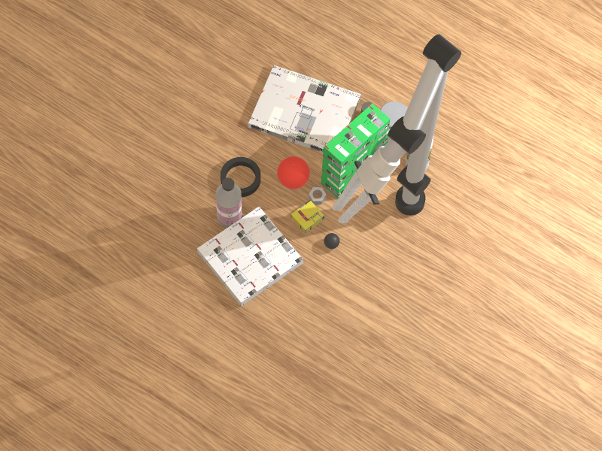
distance between the ball at pixel (x=331, y=240) and the spot at pixel (x=218, y=241)	0.3 m
the box at pixel (x=353, y=148) depth estimate	4.3 m
the spot at pixel (x=345, y=175) camera distance	4.4 m
the spot at pixel (x=211, y=247) camera distance	4.4 m
camera-to-spot at pixel (x=335, y=108) distance	4.6 m
the ball at pixel (x=331, y=240) depth (from camera)	4.4 m
estimated depth of the spot at pixel (x=576, y=89)	4.7 m
